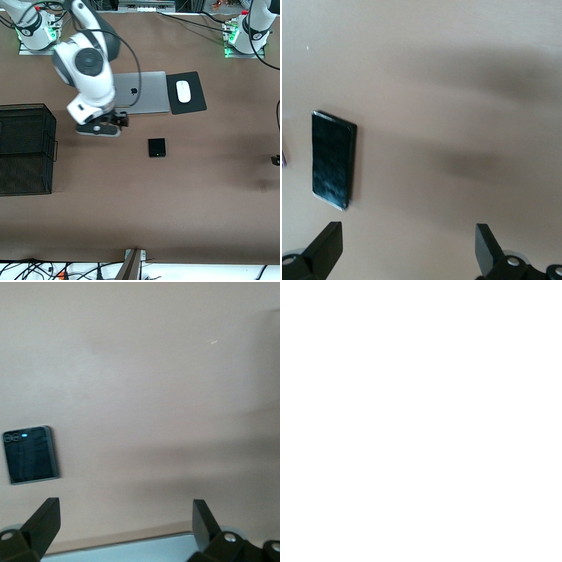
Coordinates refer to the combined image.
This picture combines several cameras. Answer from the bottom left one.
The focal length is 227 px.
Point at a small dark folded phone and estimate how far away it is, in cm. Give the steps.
Position in the image: (31, 454)
Edge pixels: (25, 427), (35, 481)
Size in the image = √((35 − 25)² + (481 − 427)²) = 55 px
Actual size ≈ 8.7 cm
Depth = focal length × actual size ÷ size in the image = 227 × 8.7 ÷ 55 = 35.9 cm
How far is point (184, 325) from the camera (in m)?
0.347
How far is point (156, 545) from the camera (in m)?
0.361
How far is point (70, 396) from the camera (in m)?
0.352
